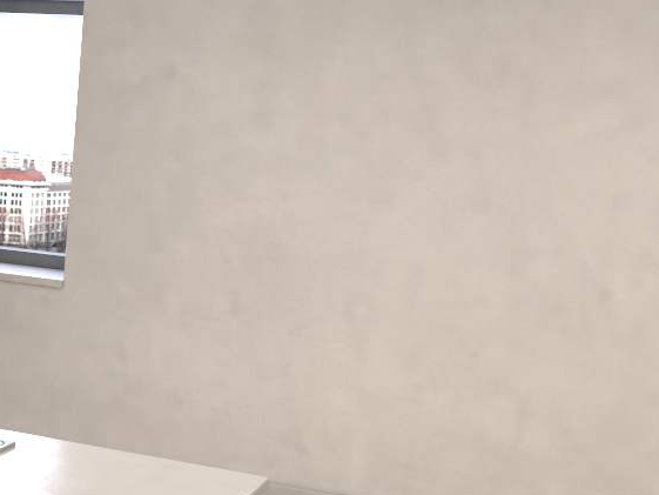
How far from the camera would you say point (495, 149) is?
451 centimetres

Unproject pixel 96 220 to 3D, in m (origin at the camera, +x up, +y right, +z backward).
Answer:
(0.13, -1.12, -4.97)

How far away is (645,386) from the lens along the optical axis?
14.5 feet

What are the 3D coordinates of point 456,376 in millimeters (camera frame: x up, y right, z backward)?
(-554, 542, -4607)

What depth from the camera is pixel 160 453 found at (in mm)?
4959

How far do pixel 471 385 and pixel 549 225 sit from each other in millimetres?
760

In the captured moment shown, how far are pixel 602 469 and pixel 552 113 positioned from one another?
58.5 inches

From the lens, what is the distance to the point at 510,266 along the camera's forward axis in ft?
14.8

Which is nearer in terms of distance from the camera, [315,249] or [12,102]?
[315,249]

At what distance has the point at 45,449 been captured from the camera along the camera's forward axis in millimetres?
2731

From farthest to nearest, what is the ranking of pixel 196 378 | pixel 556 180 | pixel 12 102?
pixel 12 102 > pixel 196 378 > pixel 556 180

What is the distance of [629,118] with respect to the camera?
437cm

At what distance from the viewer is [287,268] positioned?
476cm

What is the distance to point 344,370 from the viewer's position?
4722mm

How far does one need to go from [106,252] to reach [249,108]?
99cm

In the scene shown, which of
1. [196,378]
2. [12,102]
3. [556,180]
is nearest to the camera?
[556,180]

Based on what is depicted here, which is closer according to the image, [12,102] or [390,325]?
[390,325]

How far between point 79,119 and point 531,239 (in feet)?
7.20

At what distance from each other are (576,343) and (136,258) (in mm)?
2021

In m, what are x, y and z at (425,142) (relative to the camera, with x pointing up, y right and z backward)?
(0.46, 0.42, -4.58)

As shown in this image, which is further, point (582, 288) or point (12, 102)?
point (12, 102)

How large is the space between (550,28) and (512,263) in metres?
1.00

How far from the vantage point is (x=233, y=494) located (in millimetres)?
2533
